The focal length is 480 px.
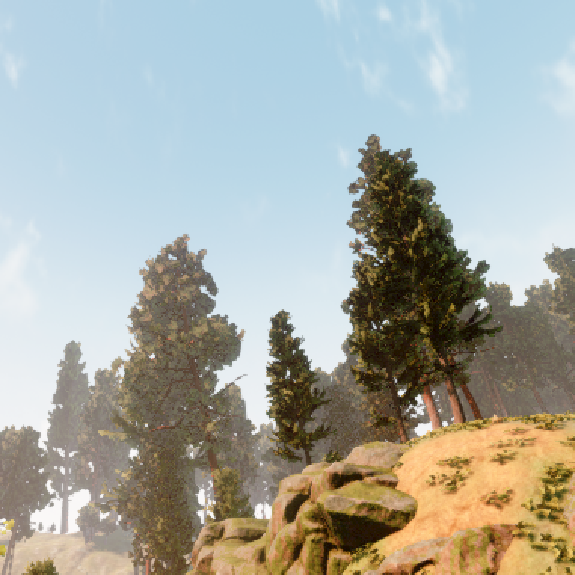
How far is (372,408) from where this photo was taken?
65.9 metres

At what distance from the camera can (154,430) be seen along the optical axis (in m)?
72.1

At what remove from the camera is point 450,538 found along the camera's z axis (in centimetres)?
1314

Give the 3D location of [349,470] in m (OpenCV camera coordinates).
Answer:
(2.26, 6.98, 17.99)

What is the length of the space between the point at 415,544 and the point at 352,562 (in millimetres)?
2774

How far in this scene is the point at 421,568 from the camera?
43.2 feet

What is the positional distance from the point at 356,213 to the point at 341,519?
4834cm

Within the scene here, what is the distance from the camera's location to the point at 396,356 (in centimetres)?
3427

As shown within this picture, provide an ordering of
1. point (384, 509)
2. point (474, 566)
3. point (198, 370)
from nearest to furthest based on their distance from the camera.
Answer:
1. point (474, 566)
2. point (384, 509)
3. point (198, 370)

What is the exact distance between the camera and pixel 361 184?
6020 cm

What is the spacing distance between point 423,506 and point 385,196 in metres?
17.9

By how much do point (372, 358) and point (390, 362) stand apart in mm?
3148

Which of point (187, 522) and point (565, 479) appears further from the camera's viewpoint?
point (187, 522)

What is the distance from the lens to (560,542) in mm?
11929

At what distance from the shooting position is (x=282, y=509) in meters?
22.6

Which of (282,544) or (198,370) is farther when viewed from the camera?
(198,370)

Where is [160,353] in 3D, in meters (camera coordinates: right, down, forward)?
(-20.89, 11.12, 76.11)

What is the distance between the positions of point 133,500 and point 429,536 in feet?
218

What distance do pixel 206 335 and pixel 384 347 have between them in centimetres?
3980

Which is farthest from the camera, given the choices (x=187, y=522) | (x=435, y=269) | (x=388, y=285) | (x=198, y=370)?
(x=198, y=370)

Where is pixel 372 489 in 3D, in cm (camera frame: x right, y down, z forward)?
(283, 700, 1633)

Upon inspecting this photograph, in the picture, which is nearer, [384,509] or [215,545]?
[384,509]

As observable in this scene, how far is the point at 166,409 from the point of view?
7517 centimetres
